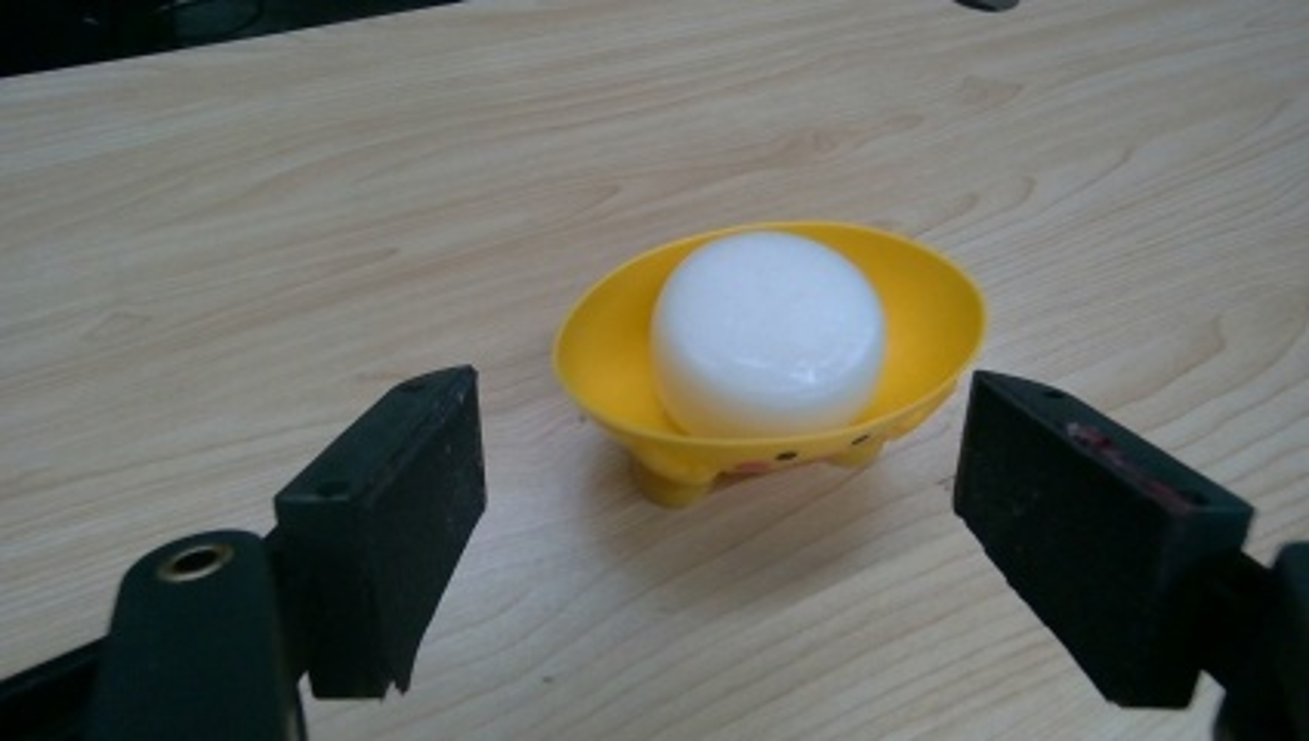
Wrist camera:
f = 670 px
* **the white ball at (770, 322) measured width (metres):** 0.063
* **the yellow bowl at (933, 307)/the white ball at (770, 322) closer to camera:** white ball
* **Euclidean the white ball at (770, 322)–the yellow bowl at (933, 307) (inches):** 2.5
